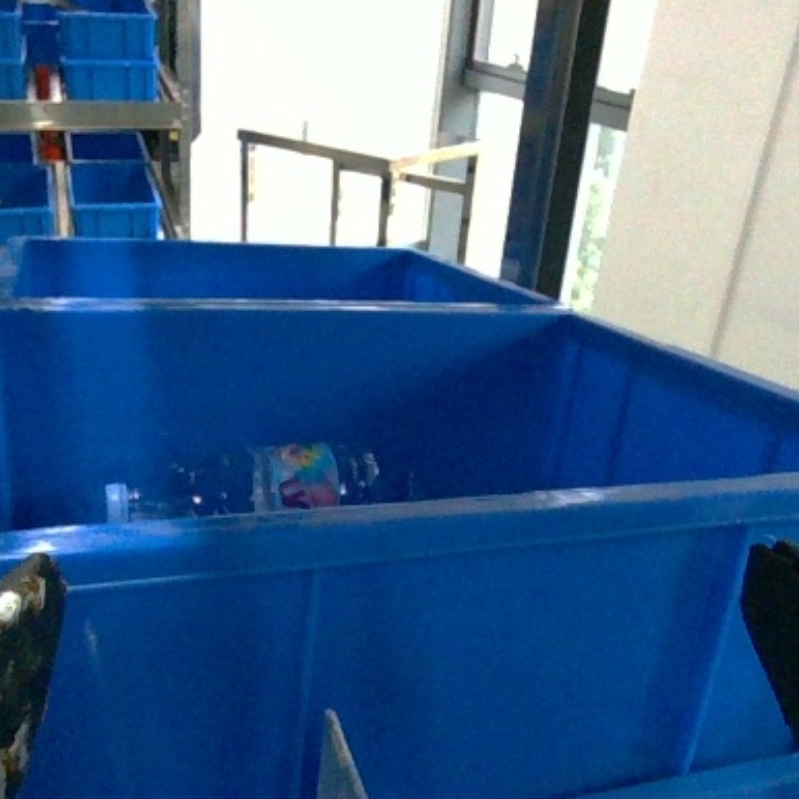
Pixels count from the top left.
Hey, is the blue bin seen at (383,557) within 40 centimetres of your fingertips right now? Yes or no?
yes
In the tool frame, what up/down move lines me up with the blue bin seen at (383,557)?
down: 12.7 centimetres
